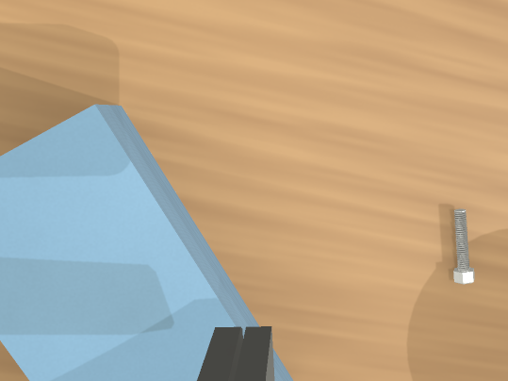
Query: how much do i slide the jaws over and up or down so they're lined up on the surface at column 391, row 84
Roughly is fine.
Result: You'd go 39mm to the right and 45mm up.
Query: Does the surface at column 358, row 288 lie left or right of the jaws?
Result: Right, as far as I can tell.
Query: Based on the hand-eye camera, up or down to aim at the block?
Result: That's a move up.
Query: Q: in the gripper frame, how should the end effector translate to align with the surface at column 232, row 159? Roughly is fine.
Result: Move 11mm to the left and 25mm up to align with the surface at column 232, row 159.
Query: Left of the end effector or right of it, where's the bolt?
Result: Right, judging by the image.
